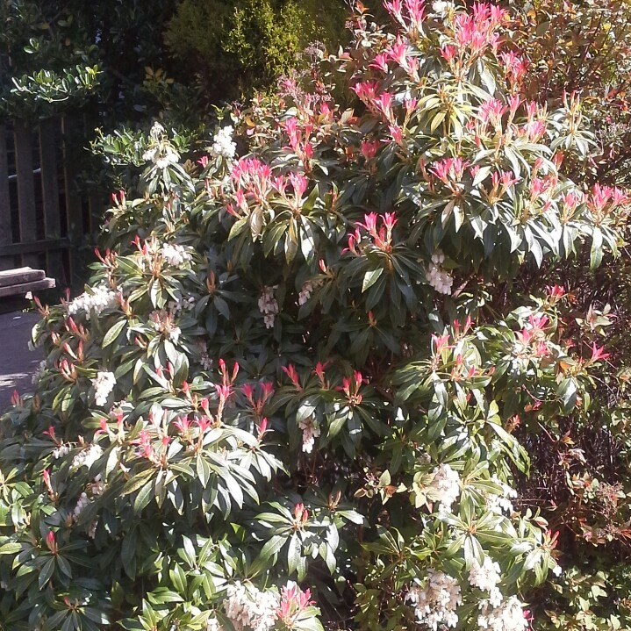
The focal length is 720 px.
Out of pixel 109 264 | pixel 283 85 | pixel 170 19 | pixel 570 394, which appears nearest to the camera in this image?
pixel 570 394

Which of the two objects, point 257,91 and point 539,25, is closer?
point 539,25

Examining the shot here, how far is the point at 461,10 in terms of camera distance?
3100 millimetres

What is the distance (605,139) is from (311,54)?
178 centimetres

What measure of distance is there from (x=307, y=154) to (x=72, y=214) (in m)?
4.33

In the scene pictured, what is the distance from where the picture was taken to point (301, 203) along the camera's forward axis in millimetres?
2264

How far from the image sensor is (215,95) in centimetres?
497

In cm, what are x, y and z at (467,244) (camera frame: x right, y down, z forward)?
(45, -21, 216)

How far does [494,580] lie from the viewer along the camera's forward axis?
2.12 meters

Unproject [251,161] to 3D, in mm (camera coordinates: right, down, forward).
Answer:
(-220, -529, 2482)

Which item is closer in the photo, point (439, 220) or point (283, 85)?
point (439, 220)

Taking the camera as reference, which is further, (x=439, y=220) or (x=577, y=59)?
(x=577, y=59)

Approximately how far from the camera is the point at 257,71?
15.7 ft

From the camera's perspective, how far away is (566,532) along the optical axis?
3143 mm

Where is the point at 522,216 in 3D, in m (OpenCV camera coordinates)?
(0.61, -0.29, 2.14)

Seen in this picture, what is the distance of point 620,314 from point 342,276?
159 centimetres

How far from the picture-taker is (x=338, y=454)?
2.55 m

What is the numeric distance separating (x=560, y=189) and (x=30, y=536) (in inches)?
77.5

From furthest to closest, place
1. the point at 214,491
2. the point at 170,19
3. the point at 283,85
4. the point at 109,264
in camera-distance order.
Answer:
1. the point at 170,19
2. the point at 283,85
3. the point at 109,264
4. the point at 214,491

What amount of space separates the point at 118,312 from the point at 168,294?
18 centimetres

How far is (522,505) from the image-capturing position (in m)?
3.04

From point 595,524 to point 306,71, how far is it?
2.88 meters

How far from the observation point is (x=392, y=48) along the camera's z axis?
244cm
